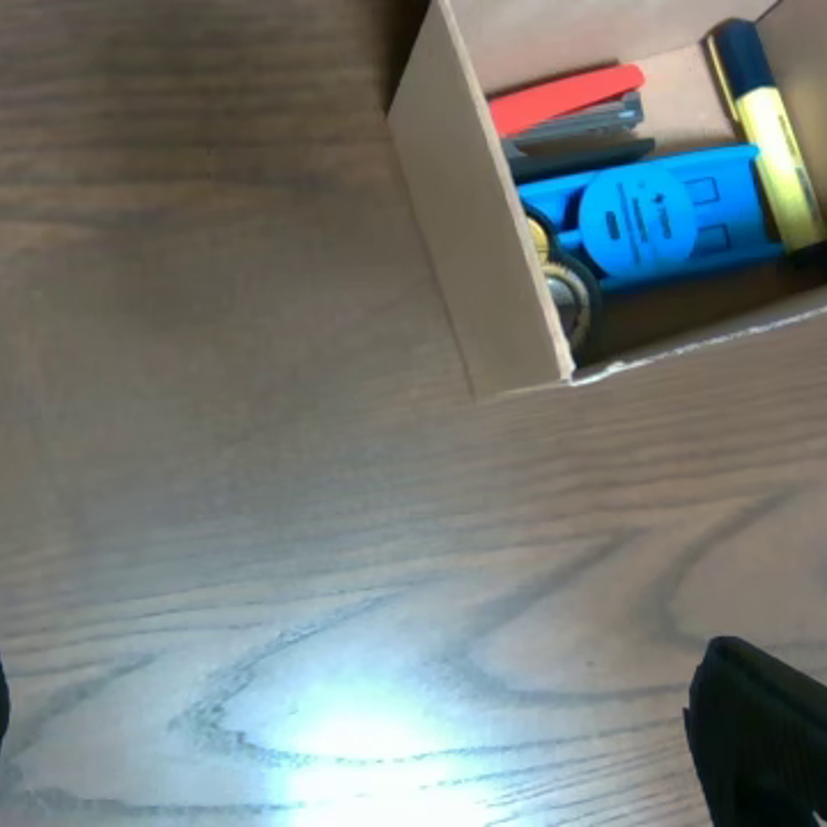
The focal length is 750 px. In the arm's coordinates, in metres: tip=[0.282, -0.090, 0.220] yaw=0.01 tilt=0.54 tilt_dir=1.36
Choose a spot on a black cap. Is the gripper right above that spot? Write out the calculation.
Black cap: pixel (736, 37)
Where the gripper would land: (267, 531)
Gap right in the picture ≈ 0.208 m
Gap up in the picture ≈ 0.227 m
Picture right, in the arm's axes = (cos(yaw), sin(yaw)) = (cos(0.01), sin(0.01)) = (1.000, 0.010)
Picture up, in the arm's axes = (-sin(yaw), cos(yaw)) = (-0.010, 1.000)
Move = gap right × picture right + gap up × picture up = 0.208 × (1.000, 0.010) + 0.227 × (-0.010, 1.000) = (0.206, 0.229) m
Goal = tip + move = (0.282, -0.090) + (0.206, 0.229) = (0.488, 0.139) m
Length of the move = √(0.206² + 0.229²) = 0.308 m
Lined up (within 0.02 m)? 0.308 ≥ 0.02, so no
